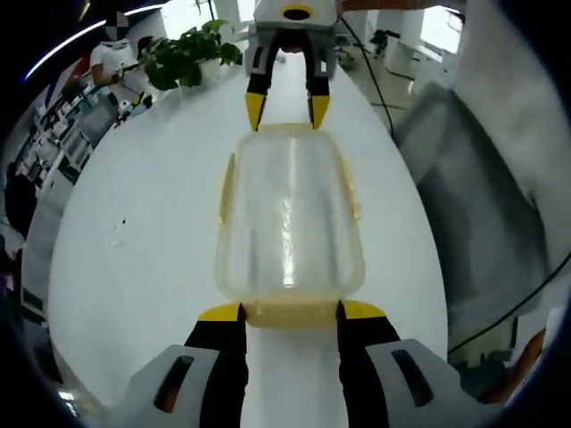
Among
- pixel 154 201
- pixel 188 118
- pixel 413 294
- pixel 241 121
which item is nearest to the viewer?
pixel 413 294

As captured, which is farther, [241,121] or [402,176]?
[241,121]

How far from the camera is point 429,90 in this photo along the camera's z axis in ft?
0.793

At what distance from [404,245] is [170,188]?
42.5 centimetres

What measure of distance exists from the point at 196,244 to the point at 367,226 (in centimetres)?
25.7

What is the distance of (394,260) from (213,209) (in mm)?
288

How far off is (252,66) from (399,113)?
86.17 inches

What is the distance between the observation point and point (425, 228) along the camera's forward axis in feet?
0.836

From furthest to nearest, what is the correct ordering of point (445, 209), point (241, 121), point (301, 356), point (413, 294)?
1. point (241, 121)
2. point (445, 209)
3. point (413, 294)
4. point (301, 356)

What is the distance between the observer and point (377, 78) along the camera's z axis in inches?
85.54

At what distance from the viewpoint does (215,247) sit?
0.258 metres

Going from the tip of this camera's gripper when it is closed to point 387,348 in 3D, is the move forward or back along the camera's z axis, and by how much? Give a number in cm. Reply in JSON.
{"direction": "back", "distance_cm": 7.2}

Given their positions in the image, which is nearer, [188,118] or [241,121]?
[241,121]

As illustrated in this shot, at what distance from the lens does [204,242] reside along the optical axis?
0.859 ft

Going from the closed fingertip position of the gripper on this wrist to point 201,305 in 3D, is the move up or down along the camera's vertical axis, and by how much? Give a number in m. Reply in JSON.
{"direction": "down", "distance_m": 0.075}

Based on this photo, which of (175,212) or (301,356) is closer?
(301,356)

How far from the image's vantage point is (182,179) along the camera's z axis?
325mm

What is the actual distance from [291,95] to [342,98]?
0.142 m

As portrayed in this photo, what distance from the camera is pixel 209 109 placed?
0.453 meters

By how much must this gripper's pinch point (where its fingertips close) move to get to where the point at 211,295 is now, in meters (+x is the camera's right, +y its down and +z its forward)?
(-0.104, 0.060, 0.101)

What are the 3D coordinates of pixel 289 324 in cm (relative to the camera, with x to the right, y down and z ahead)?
(-0.1, 7.3, 11.0)

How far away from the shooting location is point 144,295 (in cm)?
22.0

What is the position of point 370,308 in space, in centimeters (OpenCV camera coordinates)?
(4.4, 5.1, 8.7)

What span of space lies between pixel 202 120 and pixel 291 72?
38.4 cm

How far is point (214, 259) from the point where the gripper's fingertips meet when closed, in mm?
164

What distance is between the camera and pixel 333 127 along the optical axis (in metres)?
0.373

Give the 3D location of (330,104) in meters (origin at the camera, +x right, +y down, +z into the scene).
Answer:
(0.104, -0.284, 0.422)
